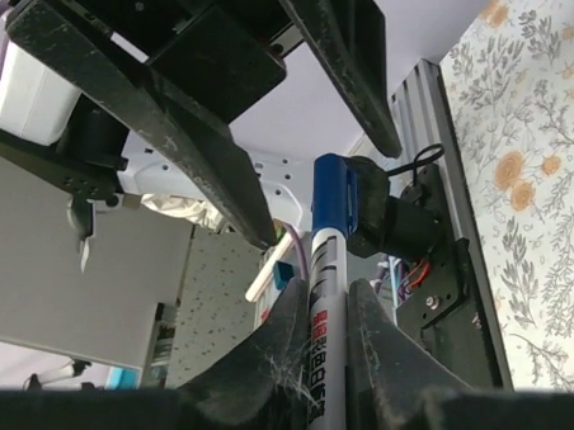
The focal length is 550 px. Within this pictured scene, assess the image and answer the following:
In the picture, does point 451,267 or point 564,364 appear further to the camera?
point 451,267

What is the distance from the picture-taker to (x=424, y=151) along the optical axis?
676mm

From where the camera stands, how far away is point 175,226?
268.9 cm

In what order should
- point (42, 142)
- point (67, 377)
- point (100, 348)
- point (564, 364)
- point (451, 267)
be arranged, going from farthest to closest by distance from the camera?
point (67, 377) → point (100, 348) → point (451, 267) → point (42, 142) → point (564, 364)

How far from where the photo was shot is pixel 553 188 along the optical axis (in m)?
0.460

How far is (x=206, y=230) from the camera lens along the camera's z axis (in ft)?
8.975

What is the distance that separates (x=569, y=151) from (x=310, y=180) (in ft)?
0.793

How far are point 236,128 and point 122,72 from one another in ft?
2.322

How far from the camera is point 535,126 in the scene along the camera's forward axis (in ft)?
1.668

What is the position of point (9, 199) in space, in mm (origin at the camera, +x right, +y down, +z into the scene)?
(-1170, -64, 2425)

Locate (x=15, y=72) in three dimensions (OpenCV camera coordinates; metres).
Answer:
(-0.198, -0.105, 0.420)

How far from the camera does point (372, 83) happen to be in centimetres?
20.0

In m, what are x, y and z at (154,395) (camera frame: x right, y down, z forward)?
(-0.008, 0.011, 0.033)

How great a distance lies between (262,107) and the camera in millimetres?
870

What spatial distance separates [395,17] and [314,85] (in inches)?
6.28

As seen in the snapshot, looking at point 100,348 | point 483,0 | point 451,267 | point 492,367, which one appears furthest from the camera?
point 100,348

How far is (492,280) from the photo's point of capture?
0.494m

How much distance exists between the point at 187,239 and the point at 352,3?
8.275ft

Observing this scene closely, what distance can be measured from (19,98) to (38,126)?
32 millimetres

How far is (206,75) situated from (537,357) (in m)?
0.341

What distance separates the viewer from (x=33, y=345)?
2.234 meters

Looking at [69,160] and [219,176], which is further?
[69,160]

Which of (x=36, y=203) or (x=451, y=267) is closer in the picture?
(x=451, y=267)
